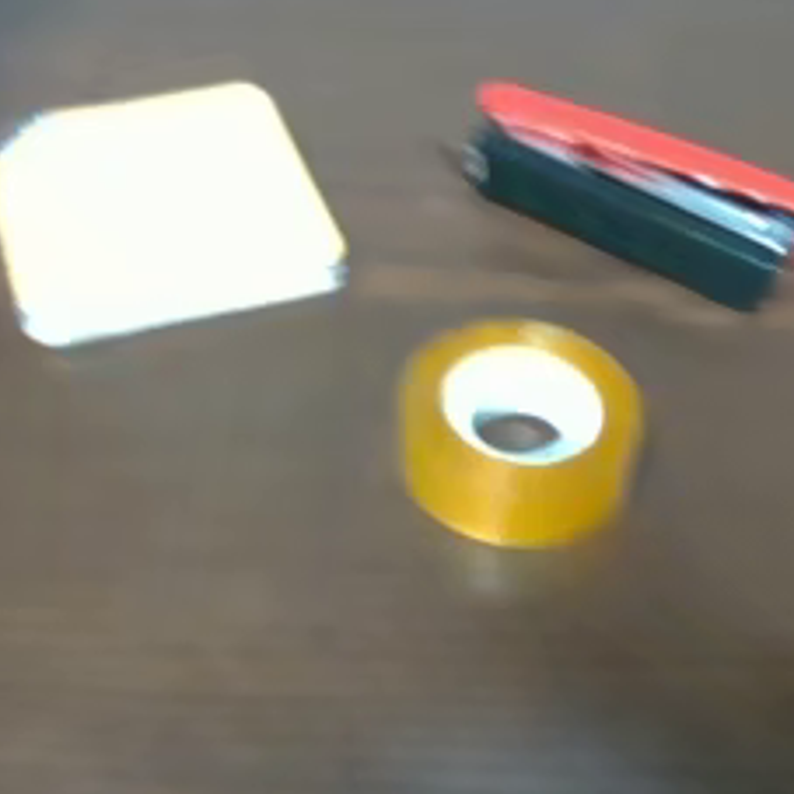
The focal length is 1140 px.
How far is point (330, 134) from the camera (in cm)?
34.0
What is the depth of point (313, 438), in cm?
26.9
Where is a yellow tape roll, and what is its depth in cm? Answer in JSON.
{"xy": [522, 407], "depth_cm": 27.3}
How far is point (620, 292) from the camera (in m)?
0.311
